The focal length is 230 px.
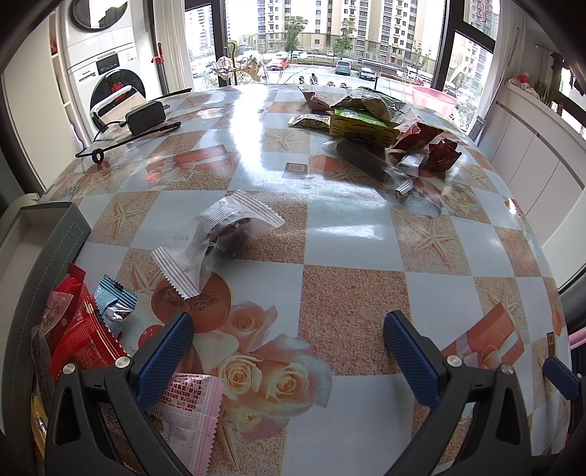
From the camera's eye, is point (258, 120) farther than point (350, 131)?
Yes

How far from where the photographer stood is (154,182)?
18.7 centimetres

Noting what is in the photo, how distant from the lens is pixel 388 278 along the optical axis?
0.123 metres

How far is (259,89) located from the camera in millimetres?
358

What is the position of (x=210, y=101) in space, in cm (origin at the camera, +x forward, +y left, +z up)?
(32.9, 14.2, 27.4)

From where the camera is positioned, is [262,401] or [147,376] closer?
[147,376]

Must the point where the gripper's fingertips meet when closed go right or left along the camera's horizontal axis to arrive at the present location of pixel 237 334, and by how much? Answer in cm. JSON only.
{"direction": "left", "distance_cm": 2.6}

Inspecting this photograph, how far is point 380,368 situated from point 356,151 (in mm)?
179

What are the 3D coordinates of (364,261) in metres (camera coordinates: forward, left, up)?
(0.130, -0.046, -0.007)

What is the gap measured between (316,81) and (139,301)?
6.058 feet

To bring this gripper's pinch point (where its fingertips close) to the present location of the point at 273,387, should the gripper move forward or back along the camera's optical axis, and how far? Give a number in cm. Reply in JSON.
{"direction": "back", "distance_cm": 3.8}

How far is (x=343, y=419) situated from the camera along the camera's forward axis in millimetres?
83

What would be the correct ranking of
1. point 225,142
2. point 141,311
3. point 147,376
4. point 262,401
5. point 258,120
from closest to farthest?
point 147,376, point 262,401, point 141,311, point 225,142, point 258,120

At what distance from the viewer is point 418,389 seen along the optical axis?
6.4 cm

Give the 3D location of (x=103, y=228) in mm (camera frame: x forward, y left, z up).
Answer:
(156, 171, 21)

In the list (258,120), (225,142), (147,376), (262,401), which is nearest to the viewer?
(147,376)

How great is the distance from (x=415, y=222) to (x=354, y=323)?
91 millimetres

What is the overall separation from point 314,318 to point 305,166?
135 millimetres

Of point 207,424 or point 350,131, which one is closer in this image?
point 207,424

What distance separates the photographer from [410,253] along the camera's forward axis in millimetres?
131

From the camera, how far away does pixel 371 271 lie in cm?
12.6

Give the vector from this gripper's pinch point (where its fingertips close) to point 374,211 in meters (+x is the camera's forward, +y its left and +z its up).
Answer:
(0.022, -0.062, 0.063)

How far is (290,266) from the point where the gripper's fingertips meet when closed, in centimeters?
2.6

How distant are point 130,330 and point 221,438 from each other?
0.082 meters

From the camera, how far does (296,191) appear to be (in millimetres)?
169

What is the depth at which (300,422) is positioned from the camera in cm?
8.3

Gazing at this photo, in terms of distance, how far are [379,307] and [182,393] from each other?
11.0cm
